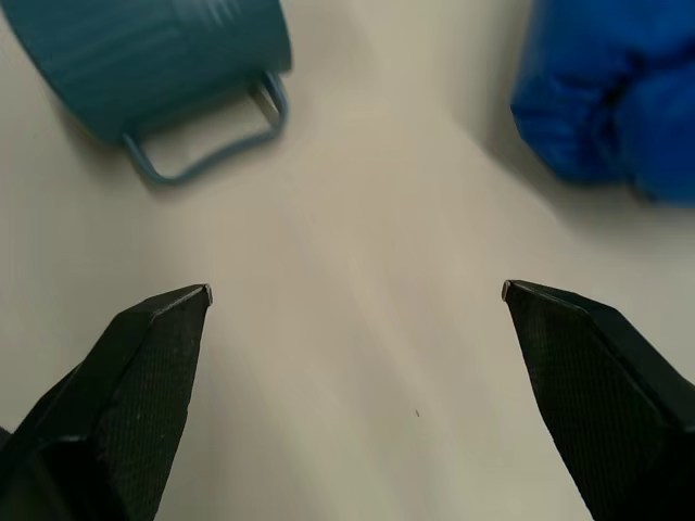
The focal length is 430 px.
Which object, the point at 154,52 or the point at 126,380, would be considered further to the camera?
the point at 154,52

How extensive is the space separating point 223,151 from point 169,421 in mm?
170

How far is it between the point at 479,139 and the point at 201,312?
0.18 metres

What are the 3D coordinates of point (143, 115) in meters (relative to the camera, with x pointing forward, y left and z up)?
(0.190, 0.088, 0.064)

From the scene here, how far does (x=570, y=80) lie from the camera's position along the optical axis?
175mm

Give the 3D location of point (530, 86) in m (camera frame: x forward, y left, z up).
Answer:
(0.187, -0.083, 0.076)

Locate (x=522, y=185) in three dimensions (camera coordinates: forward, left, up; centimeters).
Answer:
(21.8, -9.2, 3.8)

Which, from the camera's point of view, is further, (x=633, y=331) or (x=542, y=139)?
(x=542, y=139)

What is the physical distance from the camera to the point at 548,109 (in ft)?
0.61

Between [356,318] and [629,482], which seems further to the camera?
[356,318]

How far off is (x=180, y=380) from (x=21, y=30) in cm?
15.8

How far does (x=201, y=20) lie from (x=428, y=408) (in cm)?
17.9

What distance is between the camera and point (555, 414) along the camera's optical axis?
79 mm

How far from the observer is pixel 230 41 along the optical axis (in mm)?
180

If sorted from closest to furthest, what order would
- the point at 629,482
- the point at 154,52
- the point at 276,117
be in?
1. the point at 629,482
2. the point at 154,52
3. the point at 276,117

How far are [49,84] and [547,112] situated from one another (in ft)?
0.68

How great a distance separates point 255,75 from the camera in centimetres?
19.9

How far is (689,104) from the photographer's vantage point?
0.15 m

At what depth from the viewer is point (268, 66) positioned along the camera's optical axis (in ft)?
0.65

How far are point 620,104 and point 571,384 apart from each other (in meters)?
0.14

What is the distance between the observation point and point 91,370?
0.06 meters

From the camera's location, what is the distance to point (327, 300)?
0.19 metres

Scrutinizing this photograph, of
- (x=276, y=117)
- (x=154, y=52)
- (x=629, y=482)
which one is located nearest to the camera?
(x=629, y=482)
